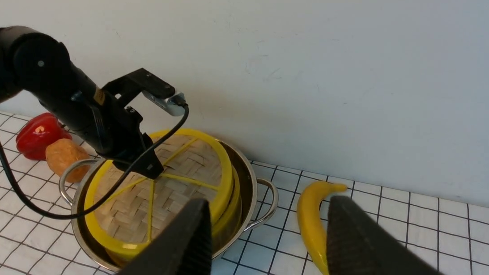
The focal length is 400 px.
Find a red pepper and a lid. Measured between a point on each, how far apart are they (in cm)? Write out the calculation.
Red pepper: pixel (42, 131), depth ≈ 76.8 cm
Lid: pixel (133, 216), depth ≈ 56.6 cm
Gap in the image plane ≈ 25.9 cm
Depth gap = 76.8 - 56.6 = 20.2 cm
Straight-line distance = √(gap in the image plane² + depth gap²) = √(25.9² + 20.2²) = 32.8 cm
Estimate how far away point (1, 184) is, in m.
0.785
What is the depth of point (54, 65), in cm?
43.1
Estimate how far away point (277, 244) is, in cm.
64.3
